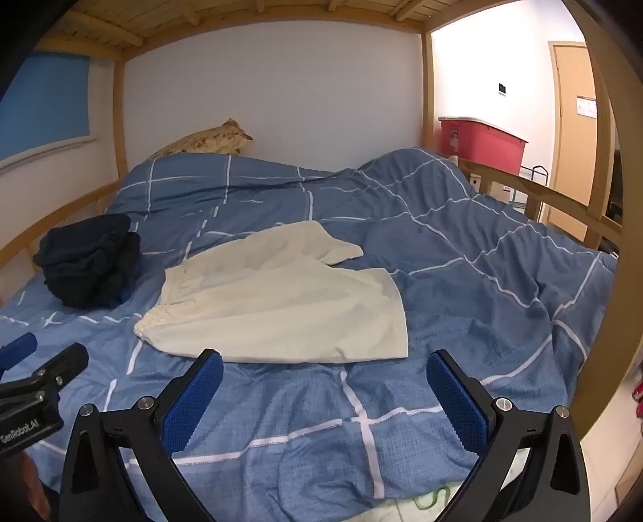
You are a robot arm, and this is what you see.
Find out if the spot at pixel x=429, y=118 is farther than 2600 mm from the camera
No.

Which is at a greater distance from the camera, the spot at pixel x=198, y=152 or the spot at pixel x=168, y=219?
The spot at pixel x=198, y=152.

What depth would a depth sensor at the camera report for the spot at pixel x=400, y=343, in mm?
274 mm.

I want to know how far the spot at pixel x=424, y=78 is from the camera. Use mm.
1035 mm.

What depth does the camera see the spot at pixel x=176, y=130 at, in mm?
1031 mm.

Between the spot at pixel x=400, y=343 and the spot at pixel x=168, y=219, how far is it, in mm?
807 mm.

